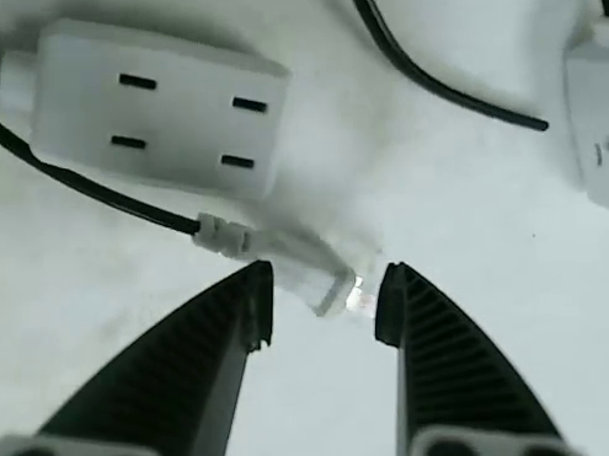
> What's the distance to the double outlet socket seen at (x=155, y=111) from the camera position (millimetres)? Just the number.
119
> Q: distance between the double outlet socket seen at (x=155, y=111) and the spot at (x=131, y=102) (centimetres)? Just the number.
0.5
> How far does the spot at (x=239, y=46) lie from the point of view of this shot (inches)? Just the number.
5.3
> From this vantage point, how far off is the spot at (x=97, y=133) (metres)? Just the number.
0.117
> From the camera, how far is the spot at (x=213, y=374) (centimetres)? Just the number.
9.8
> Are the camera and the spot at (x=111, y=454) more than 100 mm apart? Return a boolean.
False
